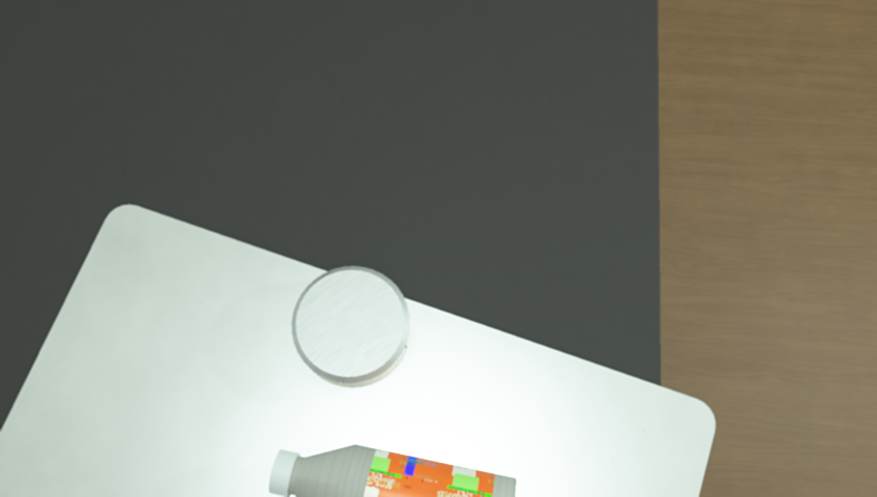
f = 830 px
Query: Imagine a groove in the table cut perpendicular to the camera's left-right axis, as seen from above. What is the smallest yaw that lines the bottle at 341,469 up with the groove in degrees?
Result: 78
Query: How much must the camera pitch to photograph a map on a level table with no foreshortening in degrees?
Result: 17
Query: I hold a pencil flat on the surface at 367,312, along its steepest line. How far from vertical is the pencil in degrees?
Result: 90
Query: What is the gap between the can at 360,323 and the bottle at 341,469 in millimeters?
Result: 41
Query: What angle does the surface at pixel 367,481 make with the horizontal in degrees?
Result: 11
